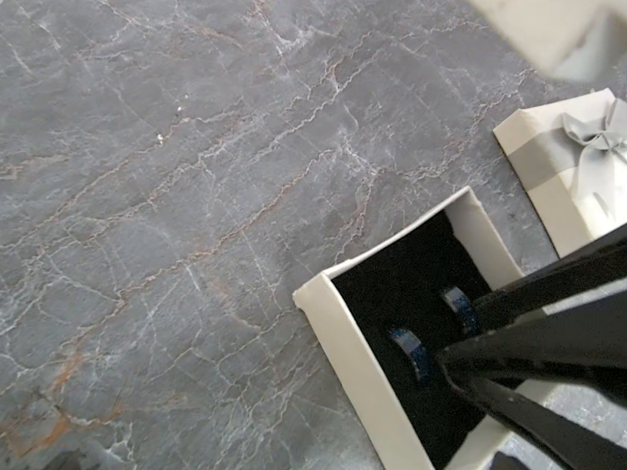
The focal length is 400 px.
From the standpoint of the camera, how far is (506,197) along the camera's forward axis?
0.690ft

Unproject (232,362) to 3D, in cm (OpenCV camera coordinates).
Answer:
(-2.9, 4.2, 13.9)

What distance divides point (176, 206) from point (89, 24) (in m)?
0.08

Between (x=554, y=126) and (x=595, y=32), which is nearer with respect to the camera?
(x=595, y=32)

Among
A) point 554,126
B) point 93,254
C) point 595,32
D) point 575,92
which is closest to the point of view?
point 595,32

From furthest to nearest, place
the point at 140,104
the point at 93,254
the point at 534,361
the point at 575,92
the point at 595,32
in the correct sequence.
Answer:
the point at 575,92 > the point at 140,104 > the point at 93,254 > the point at 534,361 > the point at 595,32

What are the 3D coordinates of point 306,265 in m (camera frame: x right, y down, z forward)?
(-0.003, 0.011, 0.161)

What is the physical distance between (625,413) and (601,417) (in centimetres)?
1.5

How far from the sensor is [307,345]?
150 mm

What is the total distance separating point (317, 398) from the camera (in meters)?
0.15

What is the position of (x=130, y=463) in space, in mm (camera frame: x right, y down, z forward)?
(-57, 66, 120)

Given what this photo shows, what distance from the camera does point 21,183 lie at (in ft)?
0.44

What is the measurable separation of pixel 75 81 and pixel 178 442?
0.433ft

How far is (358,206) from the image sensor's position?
179 mm

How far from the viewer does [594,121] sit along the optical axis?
218 millimetres

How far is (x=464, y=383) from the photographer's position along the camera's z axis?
0.442 ft

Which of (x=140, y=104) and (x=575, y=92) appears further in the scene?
(x=575, y=92)

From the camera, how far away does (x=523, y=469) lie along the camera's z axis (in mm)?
86

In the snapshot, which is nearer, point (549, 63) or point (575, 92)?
point (549, 63)

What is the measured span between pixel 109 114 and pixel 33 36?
0.141ft

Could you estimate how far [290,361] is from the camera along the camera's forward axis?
0.481 feet

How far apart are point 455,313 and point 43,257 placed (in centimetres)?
15.2

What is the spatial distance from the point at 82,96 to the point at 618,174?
24.5 centimetres
